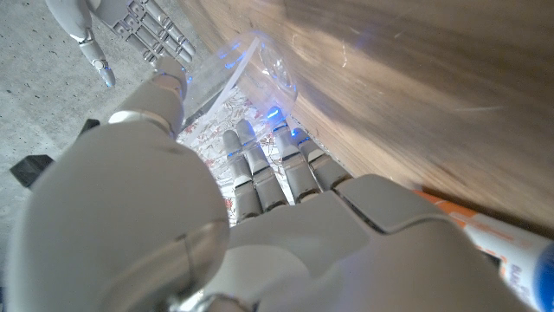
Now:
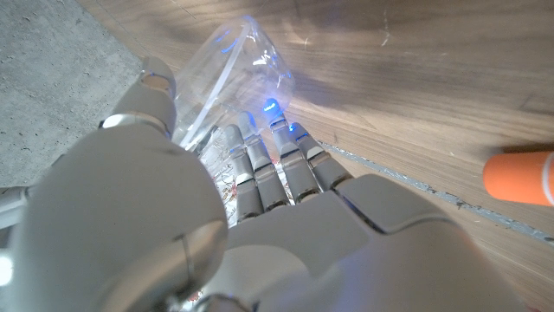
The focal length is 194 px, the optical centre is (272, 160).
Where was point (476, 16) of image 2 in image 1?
[397, 74]
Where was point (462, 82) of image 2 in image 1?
[393, 122]
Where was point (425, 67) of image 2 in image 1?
[371, 99]
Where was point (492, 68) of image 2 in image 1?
[409, 119]
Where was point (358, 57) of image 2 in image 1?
[330, 71]
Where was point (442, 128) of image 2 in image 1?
[384, 154]
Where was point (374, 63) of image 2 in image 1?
[340, 81]
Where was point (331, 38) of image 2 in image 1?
[311, 46]
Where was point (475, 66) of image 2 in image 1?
[400, 112]
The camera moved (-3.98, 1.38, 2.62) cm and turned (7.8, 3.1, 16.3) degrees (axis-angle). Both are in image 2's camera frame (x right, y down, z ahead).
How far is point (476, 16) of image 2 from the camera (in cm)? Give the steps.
Same point in image 1: (397, 74)
Lens distortion: small, but non-square pixels can throw off triangulation
Estimated depth: about 8.2 cm
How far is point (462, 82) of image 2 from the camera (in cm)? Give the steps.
Same point in image 1: (393, 122)
Lens distortion: small, but non-square pixels can throw off triangulation
Estimated depth: about 10.6 cm
